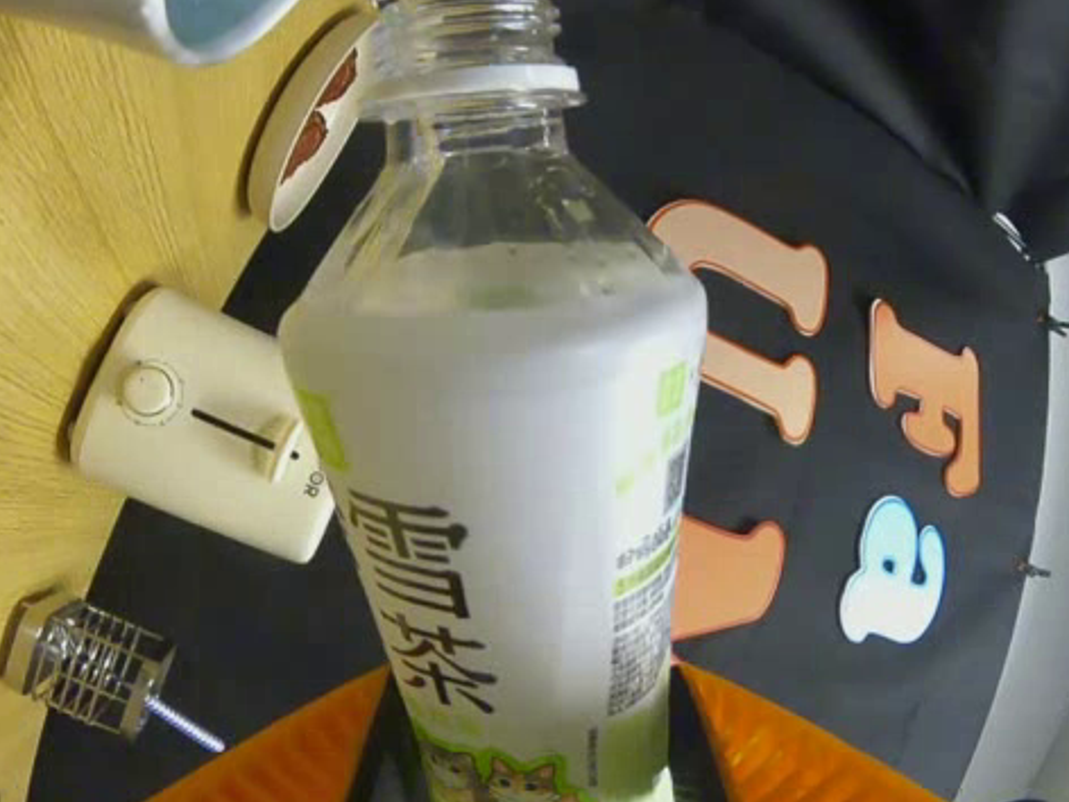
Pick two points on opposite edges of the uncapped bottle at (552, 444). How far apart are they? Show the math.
Actual size ≈ 4.7 cm
Endpoints: (339, 512), (696, 400)
Apparent size = √((696 − 339)² + (512 − 400)²) = 374 px
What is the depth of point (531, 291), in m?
0.08
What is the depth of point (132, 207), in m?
0.32
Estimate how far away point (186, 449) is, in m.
0.36
